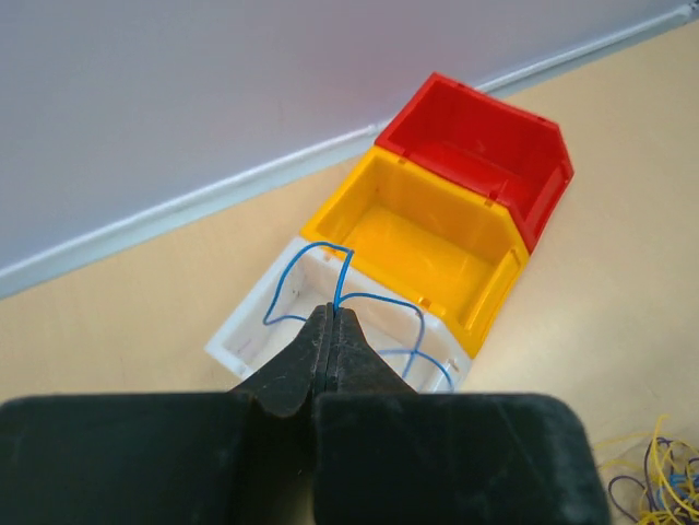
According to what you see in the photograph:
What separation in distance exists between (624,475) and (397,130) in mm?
364

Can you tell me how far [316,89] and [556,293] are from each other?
0.321 meters

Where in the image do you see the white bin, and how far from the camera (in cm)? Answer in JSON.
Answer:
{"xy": [246, 343], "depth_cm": 35.9}

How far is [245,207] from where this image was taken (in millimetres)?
474

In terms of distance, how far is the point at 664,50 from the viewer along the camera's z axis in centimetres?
57.9

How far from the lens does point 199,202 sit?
0.484 metres

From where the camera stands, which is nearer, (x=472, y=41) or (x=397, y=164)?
(x=397, y=164)

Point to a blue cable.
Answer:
(343, 273)

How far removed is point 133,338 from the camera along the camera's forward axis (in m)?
0.408

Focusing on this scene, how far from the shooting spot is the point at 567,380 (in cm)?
38.6

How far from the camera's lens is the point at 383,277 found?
13.64 inches

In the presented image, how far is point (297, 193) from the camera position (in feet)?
1.579

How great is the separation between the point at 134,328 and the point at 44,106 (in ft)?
0.671

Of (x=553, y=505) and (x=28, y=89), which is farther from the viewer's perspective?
(x=28, y=89)

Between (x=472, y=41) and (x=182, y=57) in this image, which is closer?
(x=182, y=57)

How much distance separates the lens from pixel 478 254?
43.0cm

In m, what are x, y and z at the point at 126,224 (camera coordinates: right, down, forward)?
(-0.250, -0.048, 0.468)

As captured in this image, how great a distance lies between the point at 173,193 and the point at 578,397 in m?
0.457

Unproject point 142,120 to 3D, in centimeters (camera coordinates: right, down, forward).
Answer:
(-18.9, -13.2, 38.0)
